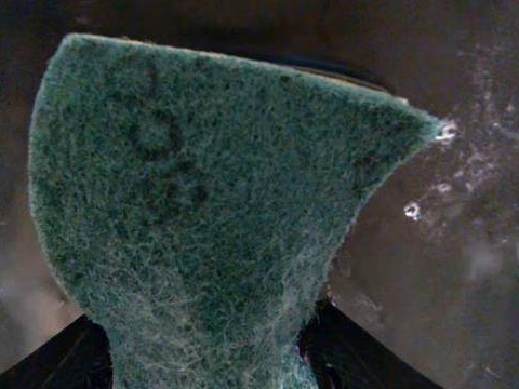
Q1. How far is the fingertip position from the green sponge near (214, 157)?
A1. About 0.050 m.

